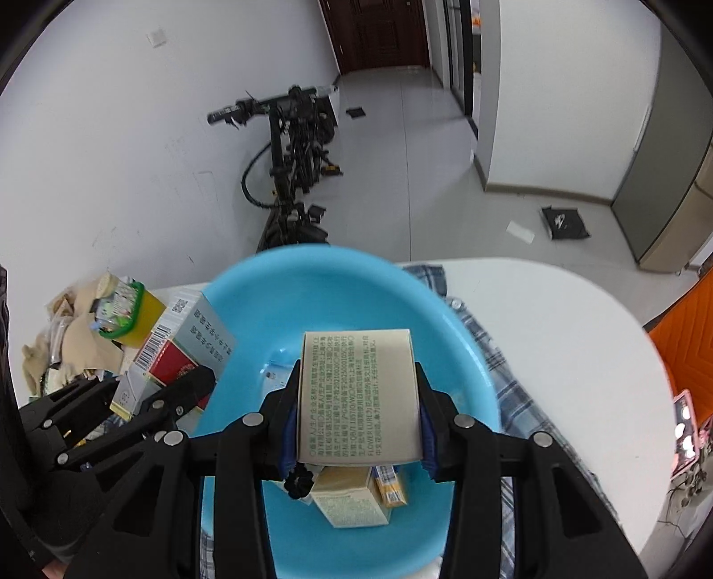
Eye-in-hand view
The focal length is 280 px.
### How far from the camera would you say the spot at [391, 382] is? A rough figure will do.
9 centimetres.

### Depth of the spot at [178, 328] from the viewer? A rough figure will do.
13 centimetres.

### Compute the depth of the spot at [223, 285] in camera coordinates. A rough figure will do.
23 centimetres.

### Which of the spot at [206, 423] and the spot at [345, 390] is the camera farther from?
The spot at [206, 423].

